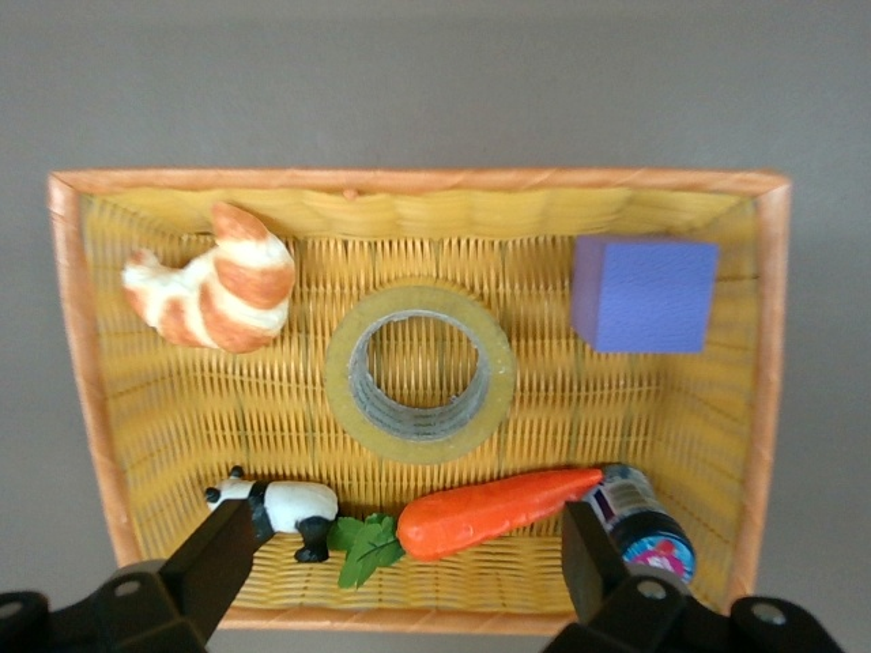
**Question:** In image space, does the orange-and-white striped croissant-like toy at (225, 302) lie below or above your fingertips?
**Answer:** above

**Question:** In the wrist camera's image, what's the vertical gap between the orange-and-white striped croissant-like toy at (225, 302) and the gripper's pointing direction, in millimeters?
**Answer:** up 67

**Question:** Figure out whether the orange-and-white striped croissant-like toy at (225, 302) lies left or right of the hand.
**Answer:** left

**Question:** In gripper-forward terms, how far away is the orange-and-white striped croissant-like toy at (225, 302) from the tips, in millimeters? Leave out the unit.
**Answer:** 144

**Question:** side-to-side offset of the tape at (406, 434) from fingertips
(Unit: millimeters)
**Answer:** left 11

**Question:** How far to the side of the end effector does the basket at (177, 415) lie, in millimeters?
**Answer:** left 169

